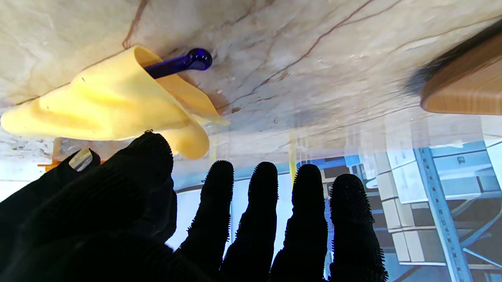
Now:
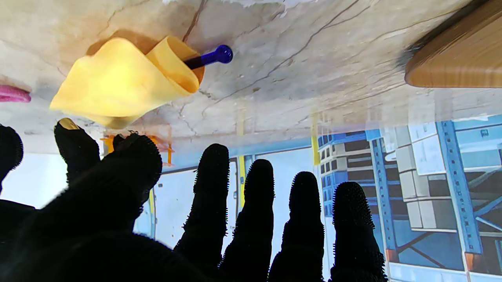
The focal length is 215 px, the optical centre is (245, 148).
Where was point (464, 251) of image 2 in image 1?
out of view
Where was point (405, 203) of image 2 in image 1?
[391, 233]
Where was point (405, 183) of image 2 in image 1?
[389, 212]
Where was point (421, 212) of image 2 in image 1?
[408, 243]
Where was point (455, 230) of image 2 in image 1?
[444, 263]
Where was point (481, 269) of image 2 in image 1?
out of view
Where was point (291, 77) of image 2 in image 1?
[281, 95]
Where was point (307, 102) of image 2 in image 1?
[293, 126]
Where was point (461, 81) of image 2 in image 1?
[472, 106]
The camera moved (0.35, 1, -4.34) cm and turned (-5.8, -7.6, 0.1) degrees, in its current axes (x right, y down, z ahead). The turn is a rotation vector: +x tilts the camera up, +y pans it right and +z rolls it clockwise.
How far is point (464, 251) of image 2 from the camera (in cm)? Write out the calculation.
Same point in image 1: out of view, so can't triangulate
Estimated depth: about 30.6 cm
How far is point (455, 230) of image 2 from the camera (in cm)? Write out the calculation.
Same point in image 1: (444, 263)
Lens distortion: small
With the camera's turn undone = (444, 263) rotated by (5.8, 7.6, -0.1) degrees = (492, 250)
Disparity in x = 492 - 455 = 37 px
Pixels from centre = 492 - 245 = 247 px
Depth = (focal length * move right - pixels from centre * move ahead) / disparity = (215 * 0.35 - 247 * (-4.34)) / 37 = (75.25 - (-1071.98)) / 37 = 1147.23 / 37 = 31.0 cm
